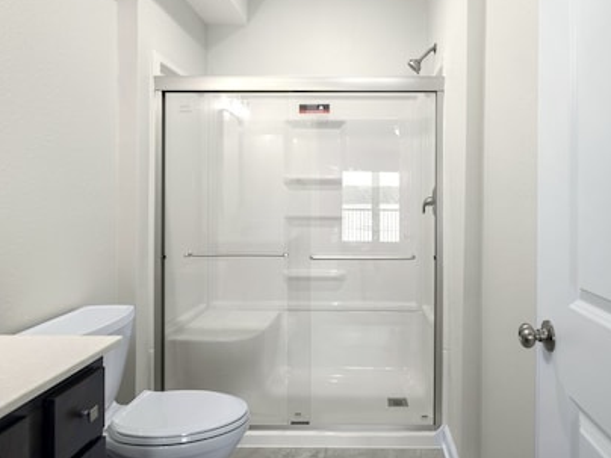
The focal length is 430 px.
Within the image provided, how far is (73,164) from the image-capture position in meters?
1.78

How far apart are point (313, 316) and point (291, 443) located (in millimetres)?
611

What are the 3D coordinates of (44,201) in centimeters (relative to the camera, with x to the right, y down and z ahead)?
(-89, -10, 163)

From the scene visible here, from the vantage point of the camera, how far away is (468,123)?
164 centimetres

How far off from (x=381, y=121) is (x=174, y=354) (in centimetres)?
161

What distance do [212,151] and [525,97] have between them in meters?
1.60

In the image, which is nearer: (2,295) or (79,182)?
(2,295)

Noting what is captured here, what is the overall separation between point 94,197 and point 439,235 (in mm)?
1562

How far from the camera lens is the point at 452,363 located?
1.95m

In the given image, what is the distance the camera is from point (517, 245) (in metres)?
1.26

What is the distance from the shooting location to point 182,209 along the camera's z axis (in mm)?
2365

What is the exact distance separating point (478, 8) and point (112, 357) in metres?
1.86

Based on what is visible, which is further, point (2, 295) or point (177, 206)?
point (177, 206)

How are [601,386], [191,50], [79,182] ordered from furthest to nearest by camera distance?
[191,50] > [79,182] > [601,386]

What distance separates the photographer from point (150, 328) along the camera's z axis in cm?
230

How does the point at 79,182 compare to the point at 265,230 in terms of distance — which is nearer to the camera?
the point at 79,182

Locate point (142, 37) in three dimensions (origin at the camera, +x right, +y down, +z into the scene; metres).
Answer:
(-0.74, -0.90, 2.09)

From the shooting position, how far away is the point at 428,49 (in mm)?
2469

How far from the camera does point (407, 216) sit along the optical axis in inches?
87.2

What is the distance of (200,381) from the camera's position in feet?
7.81

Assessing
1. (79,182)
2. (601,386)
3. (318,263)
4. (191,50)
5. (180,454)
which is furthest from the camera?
(191,50)

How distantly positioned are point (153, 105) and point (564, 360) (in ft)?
6.91

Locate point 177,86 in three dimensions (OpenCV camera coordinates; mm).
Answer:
(-635, -727, 2270)
